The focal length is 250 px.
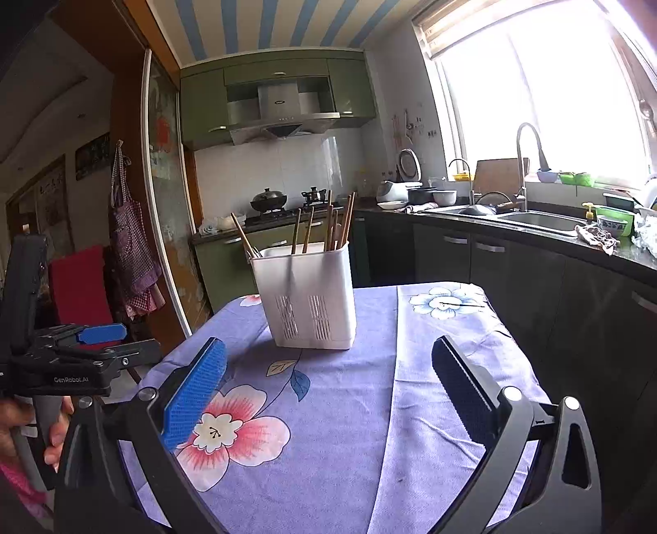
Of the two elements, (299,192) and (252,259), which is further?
(299,192)

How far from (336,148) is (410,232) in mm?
1598

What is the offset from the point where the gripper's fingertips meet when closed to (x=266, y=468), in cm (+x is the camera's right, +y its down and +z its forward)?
(-6.1, 16.0, 6.2)

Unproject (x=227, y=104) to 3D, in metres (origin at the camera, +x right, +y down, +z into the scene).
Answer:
(-0.840, -1.409, 1.691)

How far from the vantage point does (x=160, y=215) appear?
126.3cm

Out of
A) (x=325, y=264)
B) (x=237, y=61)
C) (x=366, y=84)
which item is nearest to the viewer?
(x=325, y=264)

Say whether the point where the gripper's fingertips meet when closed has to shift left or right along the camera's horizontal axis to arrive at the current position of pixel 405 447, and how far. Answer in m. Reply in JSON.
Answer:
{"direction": "right", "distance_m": 0.076}

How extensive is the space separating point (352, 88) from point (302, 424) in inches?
98.46

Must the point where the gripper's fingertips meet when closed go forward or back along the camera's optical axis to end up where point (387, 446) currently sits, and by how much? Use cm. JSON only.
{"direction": "forward", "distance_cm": 7.3}

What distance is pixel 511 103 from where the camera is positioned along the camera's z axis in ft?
3.025

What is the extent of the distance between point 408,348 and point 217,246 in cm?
176.6

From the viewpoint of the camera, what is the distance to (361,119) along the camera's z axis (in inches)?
81.85

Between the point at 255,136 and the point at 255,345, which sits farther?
the point at 255,136

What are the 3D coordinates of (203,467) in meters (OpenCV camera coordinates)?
(-0.132, 0.210, 0.185)

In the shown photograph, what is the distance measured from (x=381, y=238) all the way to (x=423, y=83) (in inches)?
49.58

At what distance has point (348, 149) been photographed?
2422 mm

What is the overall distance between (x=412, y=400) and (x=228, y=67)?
253.6 centimetres

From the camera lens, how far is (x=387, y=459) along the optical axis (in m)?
0.187

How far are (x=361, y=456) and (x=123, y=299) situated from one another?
1576mm

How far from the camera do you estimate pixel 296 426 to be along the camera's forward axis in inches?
9.70

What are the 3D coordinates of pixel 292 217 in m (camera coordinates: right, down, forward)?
(-0.263, -0.414, 1.936)

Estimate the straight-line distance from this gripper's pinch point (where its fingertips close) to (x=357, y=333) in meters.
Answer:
0.301

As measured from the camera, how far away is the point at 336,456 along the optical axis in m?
0.201

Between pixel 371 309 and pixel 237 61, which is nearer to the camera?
pixel 371 309

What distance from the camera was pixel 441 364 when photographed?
97 mm

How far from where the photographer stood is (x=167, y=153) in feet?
4.661

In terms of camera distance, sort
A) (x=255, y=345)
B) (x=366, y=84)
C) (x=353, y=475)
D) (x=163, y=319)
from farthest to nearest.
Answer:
(x=366, y=84) → (x=163, y=319) → (x=255, y=345) → (x=353, y=475)
